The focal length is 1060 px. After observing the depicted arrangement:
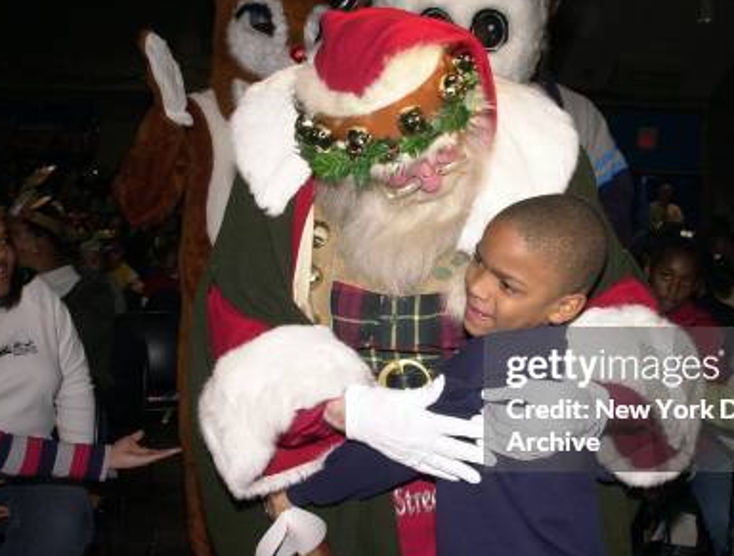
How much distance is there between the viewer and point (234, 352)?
6.05ft

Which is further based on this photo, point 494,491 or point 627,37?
point 627,37

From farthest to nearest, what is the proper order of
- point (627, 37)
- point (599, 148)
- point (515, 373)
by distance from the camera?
point (627, 37)
point (599, 148)
point (515, 373)

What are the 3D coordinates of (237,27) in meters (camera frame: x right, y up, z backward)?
(-0.41, 0.80, -3.37)

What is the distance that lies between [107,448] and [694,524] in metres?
2.74

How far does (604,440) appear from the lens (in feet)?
5.96

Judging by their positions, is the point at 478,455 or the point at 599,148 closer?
the point at 478,455

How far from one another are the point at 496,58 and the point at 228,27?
4.45 feet

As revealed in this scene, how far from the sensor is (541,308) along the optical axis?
169cm

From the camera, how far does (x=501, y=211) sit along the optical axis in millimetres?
1801

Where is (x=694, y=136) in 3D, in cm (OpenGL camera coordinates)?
(410, 177, -1314)

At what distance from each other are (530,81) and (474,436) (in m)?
1.15

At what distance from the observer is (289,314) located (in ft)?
6.29

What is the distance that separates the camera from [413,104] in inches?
71.7

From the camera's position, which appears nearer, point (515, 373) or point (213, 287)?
point (515, 373)

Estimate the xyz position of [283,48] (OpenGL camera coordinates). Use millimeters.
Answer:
(-264, 728, -3340)

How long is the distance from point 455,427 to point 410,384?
336mm

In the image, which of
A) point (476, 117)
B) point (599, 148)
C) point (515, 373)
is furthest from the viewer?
point (599, 148)

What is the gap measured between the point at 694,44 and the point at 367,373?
1144 cm

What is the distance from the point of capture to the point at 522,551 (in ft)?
5.29

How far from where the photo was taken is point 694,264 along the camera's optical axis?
12.4ft

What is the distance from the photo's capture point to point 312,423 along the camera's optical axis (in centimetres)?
178

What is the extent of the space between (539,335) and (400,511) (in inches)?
22.0
